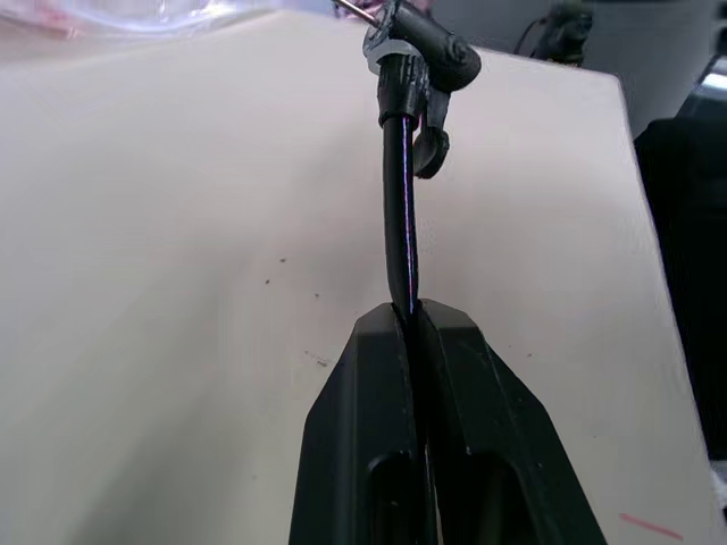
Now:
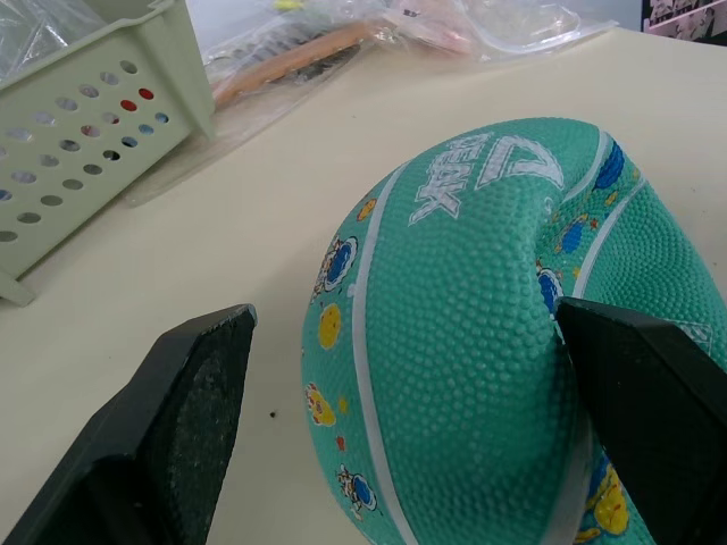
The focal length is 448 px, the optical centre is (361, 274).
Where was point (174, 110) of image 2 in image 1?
out of view
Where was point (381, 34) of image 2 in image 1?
out of view
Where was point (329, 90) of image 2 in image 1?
out of view
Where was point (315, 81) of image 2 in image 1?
out of view
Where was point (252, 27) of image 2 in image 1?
out of view
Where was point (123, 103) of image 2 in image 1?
out of view
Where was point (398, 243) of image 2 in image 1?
out of view
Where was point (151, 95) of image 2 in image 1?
out of view
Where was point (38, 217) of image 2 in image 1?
out of view
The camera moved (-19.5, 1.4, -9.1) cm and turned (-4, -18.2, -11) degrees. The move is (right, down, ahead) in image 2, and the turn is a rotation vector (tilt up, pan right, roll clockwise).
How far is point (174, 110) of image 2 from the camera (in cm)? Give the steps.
In image 1: out of view, so can't triangulate
Depth ~ 32.4 cm
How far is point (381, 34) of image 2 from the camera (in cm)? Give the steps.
In image 1: out of view, so can't triangulate
Depth ~ 48.1 cm
